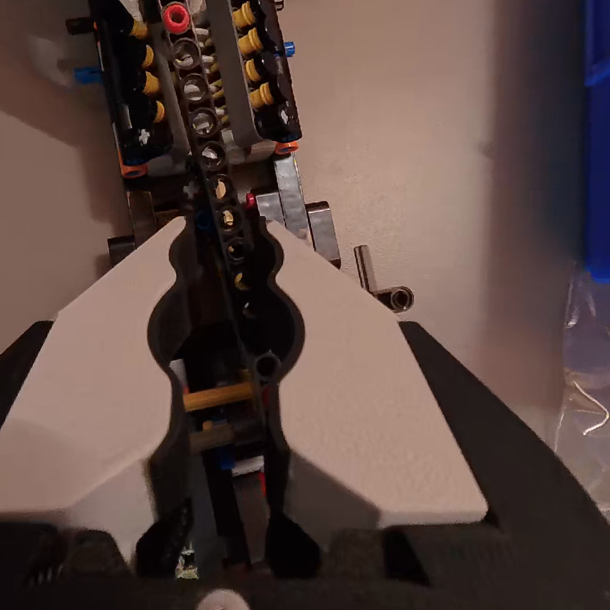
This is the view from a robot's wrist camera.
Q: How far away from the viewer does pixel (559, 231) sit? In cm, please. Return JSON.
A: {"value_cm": 19.8}
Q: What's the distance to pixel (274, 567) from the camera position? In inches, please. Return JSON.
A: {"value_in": 6.2}
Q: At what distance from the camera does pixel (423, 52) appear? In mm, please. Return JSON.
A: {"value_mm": 189}
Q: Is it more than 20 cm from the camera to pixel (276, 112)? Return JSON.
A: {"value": false}
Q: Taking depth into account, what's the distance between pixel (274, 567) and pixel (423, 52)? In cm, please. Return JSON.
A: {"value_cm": 18.1}
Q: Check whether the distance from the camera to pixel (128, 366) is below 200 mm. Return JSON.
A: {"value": true}
